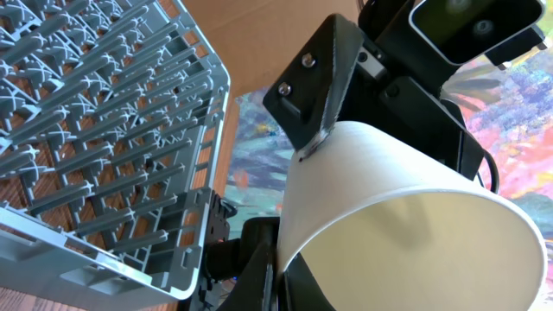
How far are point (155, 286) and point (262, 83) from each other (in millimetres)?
654

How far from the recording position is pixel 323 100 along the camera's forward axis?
0.120 metres

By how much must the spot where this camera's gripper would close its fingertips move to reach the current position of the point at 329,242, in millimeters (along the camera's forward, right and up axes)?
(35, 25, -6)

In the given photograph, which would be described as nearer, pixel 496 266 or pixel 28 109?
pixel 496 266

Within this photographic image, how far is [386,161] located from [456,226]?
5.0 centimetres

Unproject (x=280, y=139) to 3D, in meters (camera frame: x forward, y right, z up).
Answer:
(0.953, 0.010, 0.057)

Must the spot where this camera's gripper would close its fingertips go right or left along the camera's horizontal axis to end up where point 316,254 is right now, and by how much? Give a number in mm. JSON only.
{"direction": "right", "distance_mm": 19}

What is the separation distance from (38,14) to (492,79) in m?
1.036

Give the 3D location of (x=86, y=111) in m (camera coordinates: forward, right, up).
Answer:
(0.374, -0.256, 0.061)

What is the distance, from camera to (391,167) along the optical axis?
0.080m

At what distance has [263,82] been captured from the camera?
0.833m

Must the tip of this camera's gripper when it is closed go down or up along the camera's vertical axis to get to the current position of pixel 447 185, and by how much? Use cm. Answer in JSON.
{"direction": "up", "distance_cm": 2.7}

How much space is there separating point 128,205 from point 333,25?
1.236 ft

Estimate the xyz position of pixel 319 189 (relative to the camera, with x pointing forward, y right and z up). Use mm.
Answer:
(87, 13, -10)

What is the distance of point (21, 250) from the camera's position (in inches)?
8.61

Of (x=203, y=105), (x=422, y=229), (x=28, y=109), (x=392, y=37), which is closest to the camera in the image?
(x=422, y=229)

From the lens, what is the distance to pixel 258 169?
1.027 m

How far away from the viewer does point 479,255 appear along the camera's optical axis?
10.0 cm

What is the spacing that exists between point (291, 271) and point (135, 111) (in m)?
0.466

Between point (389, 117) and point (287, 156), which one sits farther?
point (287, 156)

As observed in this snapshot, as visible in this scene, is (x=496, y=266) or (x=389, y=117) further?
(x=389, y=117)

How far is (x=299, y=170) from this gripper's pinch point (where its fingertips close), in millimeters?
34

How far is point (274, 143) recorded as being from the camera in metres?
0.968

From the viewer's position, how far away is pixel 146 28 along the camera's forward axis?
0.534 meters

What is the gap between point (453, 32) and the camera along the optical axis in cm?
14.8

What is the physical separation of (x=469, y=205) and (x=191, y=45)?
0.602 metres

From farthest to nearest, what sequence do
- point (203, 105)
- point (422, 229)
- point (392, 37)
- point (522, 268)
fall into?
point (203, 105)
point (392, 37)
point (422, 229)
point (522, 268)
